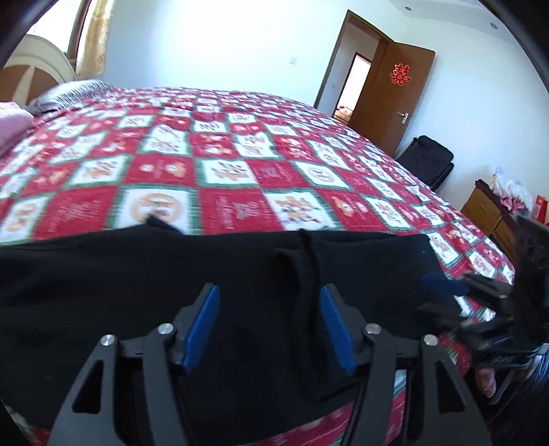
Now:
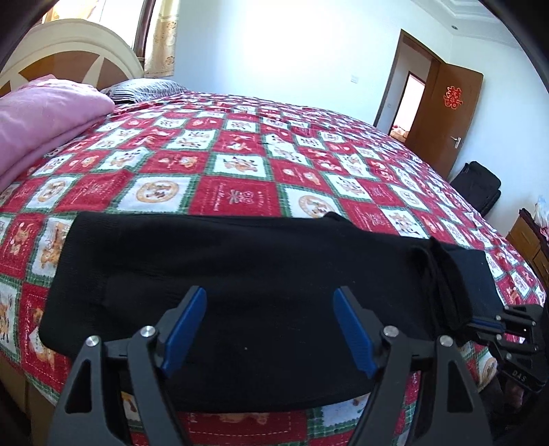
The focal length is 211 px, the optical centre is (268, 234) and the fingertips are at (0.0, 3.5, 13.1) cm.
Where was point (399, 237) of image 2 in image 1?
[269, 234]
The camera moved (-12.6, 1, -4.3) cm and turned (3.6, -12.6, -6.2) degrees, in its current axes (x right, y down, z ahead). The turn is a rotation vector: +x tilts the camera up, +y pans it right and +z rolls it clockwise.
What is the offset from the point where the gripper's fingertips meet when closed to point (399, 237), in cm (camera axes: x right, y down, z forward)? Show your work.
Same point in image 1: (269, 234)
Lens distortion: too large to triangulate
Depth: about 22.0 cm
Right of the camera: about 16.0 cm
Down from the camera: about 0.4 cm
From the fingertips = (right, down, depth) - fingertips = (16.0, 0.4, 22.0) - (0.0, 3.5, 13.1) = (16.0, -3.1, 8.9) cm
Would the fingertips close on that exact spot? no
